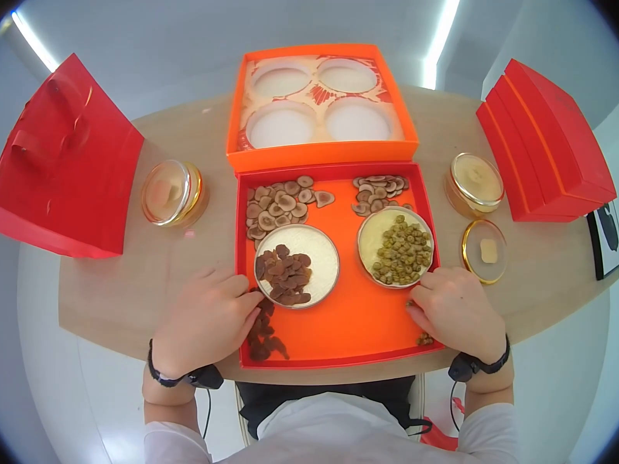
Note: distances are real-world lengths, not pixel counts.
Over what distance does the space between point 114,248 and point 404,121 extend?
60.2 cm

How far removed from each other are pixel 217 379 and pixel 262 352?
0.308 ft

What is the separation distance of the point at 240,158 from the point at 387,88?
1.011 feet

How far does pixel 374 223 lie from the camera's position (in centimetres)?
33.0

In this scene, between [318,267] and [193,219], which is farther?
[193,219]

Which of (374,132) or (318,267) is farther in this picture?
(374,132)

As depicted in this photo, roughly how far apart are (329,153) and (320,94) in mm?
136

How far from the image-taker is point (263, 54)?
1.238 ft

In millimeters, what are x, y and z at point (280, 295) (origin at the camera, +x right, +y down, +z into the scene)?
(-39, 85, 312)

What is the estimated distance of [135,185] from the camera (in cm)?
41.7

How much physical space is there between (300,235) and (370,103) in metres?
0.270

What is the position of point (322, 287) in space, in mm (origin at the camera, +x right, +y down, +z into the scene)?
(17, 73, 313)

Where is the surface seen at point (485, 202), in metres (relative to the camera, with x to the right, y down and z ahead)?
(0.317, -0.053, 0.342)

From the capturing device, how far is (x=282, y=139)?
36.0 cm

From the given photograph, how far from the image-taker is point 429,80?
89.3 centimetres

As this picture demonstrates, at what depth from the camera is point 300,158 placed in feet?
1.142

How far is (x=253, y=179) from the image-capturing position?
40.1cm

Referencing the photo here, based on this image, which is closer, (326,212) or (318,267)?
(318,267)

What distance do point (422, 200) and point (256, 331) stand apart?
32.4 centimetres

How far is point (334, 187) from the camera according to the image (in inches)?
15.30

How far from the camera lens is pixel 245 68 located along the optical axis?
15.54 inches
